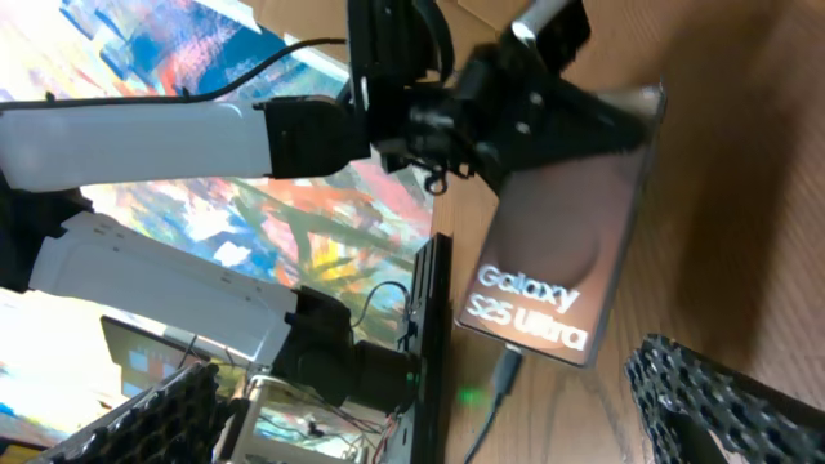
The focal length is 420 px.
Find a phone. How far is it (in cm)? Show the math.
Location: (548, 268)
Endpoints: (502, 187), (630, 230)
Apparent span = sqrt((630 - 502)**2 + (230 - 187)**2) = 135 px
Actual span ~ 7.7 cm
Distance = focal length * actual span / apparent span = 420 * 7.7 / 135 = 24.0 cm
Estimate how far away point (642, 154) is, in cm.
21.9
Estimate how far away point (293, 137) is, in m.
0.30
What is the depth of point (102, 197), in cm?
123.0
